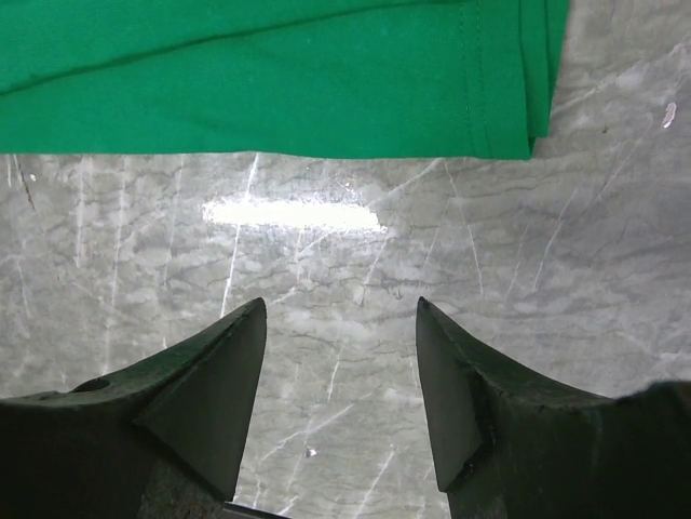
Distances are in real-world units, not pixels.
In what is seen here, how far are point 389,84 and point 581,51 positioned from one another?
0.240 feet

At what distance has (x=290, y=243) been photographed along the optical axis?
0.224m

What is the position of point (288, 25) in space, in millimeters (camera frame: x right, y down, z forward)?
(-28, -99, 179)

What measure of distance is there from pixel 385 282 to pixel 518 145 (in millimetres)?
90

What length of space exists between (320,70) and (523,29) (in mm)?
82

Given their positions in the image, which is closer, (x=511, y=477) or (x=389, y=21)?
(x=511, y=477)

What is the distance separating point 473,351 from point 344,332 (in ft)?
0.476

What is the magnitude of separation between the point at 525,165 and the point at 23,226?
12.04 inches

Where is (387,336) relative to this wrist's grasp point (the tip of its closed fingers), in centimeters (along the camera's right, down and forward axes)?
(2.3, 2.4, 8.0)

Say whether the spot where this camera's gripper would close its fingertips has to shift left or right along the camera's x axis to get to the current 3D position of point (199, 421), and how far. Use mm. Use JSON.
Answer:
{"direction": "left", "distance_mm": 26}

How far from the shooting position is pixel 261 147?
20.4 centimetres

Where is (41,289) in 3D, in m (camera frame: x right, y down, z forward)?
(-0.219, 0.022, 0.294)

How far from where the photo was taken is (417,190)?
0.637 feet

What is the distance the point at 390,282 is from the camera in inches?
8.50

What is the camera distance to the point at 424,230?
0.200m

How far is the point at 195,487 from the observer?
0.085 metres

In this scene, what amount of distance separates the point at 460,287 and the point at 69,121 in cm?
22.6

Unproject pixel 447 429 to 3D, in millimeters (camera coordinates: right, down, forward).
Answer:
(21, 39, 96)

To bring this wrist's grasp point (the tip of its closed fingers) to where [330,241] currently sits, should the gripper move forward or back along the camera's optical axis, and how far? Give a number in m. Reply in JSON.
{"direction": "forward", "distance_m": 0.067}

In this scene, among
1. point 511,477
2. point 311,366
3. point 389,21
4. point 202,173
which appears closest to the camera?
point 511,477

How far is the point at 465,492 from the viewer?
8.1 cm

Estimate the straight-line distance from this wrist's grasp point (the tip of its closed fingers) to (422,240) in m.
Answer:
0.071

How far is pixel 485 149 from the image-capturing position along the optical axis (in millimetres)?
174

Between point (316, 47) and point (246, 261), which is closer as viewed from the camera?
point (316, 47)

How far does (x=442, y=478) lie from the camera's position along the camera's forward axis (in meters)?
0.102

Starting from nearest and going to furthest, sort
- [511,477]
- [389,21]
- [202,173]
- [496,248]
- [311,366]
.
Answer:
1. [511,477]
2. [389,21]
3. [496,248]
4. [202,173]
5. [311,366]

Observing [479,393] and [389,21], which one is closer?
[479,393]
